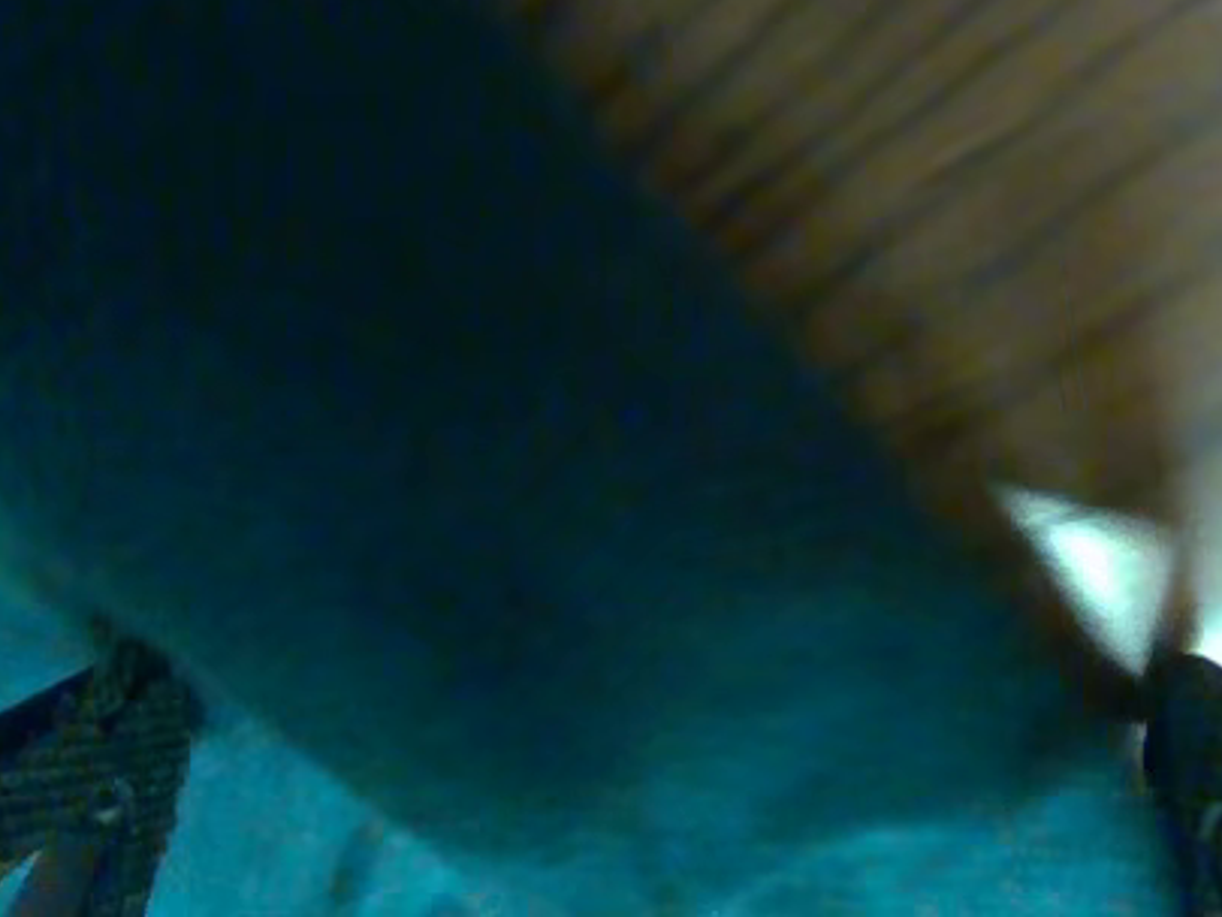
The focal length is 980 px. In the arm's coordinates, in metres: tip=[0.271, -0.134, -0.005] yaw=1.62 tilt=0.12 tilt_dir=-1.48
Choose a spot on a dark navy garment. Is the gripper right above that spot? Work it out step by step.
Dark navy garment: pixel (179, 212)
Spot straight below the gripper: (666, 705)
Offset right in the picture ≈ -0.040 m
Offset up in the picture ≈ 0.050 m
Picture right, in the arm's axes = (cos(yaw), sin(yaw)) = (cos(1.62), sin(1.62)) = (-0.049, 0.999)
Picture up, in the arm's axes = (-sin(yaw), cos(yaw)) = (-0.999, -0.049)
Move = offset right · picture right + offset up · picture up = -0.040 · (-0.049, 0.999) + 0.050 · (-0.999, -0.049) = (-0.048, -0.042) m
Target = tip + move = (0.271, -0.134) + (-0.048, -0.042) = (0.223, -0.176) m
Length of the move = √((-0.048)² + (-0.042)²) = 0.064 m
Lined up (within 0.02 m)? 0.064 ≥ 0.02, so no
